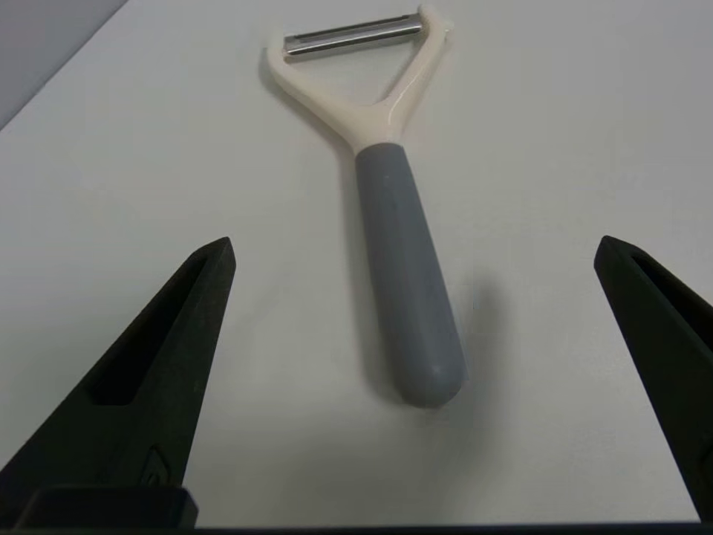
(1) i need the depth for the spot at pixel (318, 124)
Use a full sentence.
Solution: By my estimate, the spot at pixel (318, 124) is 7.3 in from the camera.
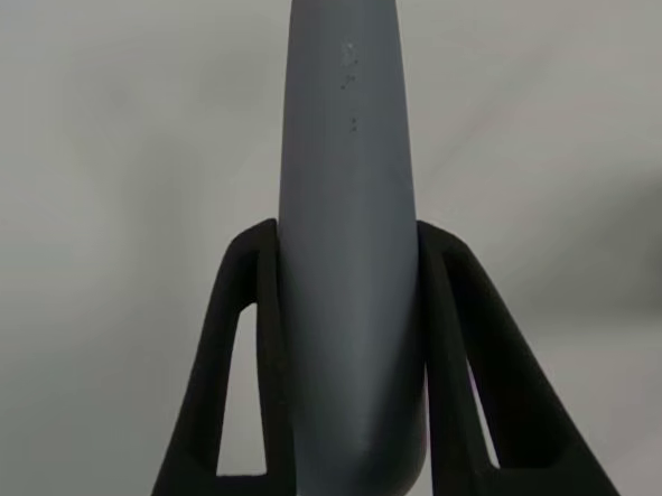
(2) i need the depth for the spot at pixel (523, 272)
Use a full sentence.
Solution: By my estimate, the spot at pixel (523, 272) is 10.3 in from the camera.
